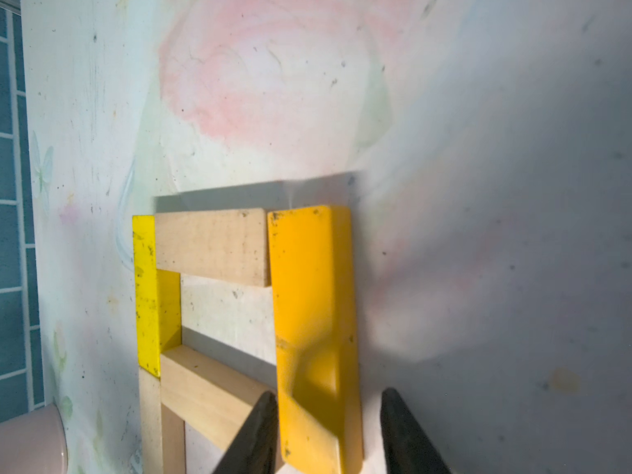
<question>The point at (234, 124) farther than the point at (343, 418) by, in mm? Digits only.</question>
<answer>52</answer>
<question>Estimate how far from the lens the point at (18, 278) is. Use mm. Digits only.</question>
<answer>453</answer>
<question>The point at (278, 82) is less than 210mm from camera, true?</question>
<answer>yep</answer>
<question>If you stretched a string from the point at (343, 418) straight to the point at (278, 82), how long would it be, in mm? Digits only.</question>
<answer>124</answer>
